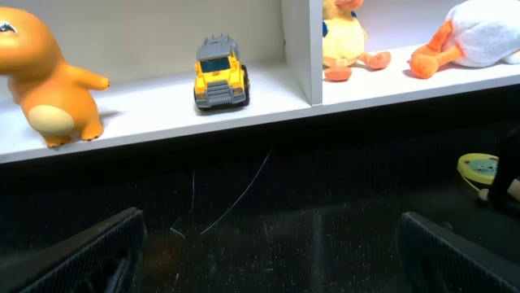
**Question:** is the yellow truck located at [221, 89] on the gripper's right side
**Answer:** No.

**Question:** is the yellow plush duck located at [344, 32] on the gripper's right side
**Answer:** Yes.

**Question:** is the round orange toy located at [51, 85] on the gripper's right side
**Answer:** No.

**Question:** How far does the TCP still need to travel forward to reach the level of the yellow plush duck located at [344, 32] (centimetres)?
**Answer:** 30.7 cm.

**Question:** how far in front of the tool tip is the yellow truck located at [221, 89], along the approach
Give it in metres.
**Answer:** 0.215 m.

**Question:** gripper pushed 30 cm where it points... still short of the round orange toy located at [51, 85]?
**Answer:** No.

